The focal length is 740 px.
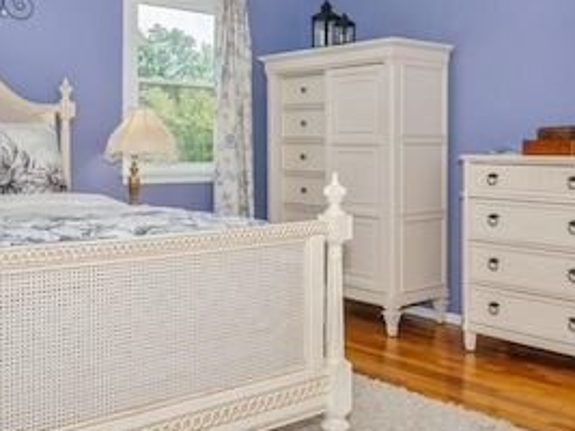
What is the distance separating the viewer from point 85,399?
1948 millimetres

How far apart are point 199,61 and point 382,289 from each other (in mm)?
1916

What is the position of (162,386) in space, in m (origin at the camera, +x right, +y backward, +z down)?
(-0.36, -2.12, 0.49)

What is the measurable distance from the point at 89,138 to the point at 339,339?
2355 mm

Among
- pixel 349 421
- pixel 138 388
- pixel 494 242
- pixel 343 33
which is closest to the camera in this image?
pixel 138 388

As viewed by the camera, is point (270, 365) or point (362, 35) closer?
point (270, 365)

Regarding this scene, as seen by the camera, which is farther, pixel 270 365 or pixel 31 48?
pixel 31 48

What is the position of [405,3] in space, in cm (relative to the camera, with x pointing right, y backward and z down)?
(75, -472, -137)

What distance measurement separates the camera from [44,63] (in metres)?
4.04

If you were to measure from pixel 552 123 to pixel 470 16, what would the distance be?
834 millimetres

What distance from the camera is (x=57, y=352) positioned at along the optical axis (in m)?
1.89

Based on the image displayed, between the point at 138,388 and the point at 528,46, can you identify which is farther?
the point at 528,46

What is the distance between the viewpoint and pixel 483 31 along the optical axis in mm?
4342

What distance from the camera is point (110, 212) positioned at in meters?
2.76

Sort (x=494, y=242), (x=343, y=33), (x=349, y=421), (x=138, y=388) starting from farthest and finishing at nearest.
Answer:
(x=343, y=33) → (x=494, y=242) → (x=349, y=421) → (x=138, y=388)

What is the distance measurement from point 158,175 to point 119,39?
2.88 feet

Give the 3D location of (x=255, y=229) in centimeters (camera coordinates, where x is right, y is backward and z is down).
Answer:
(-11, -235, 4)

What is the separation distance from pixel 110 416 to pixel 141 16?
10.2 ft

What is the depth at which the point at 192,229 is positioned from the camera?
2.24 m

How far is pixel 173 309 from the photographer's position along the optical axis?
2138 mm

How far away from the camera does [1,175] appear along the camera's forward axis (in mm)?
3348

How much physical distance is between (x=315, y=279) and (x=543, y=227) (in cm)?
157

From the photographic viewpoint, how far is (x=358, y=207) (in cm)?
436
